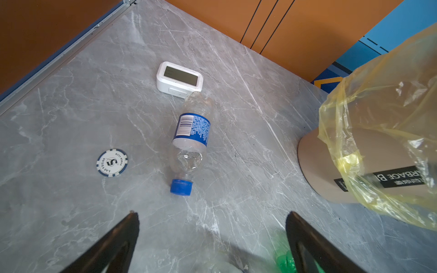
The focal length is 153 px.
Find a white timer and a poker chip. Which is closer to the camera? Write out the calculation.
White timer: at (180, 78), depth: about 30.3 cm
Poker chip: at (112, 162), depth: about 23.1 cm
Comparison: 23.1 < 30.3
Answer: poker chip
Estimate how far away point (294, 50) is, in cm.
46.5
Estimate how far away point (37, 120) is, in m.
0.224
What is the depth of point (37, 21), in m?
0.264
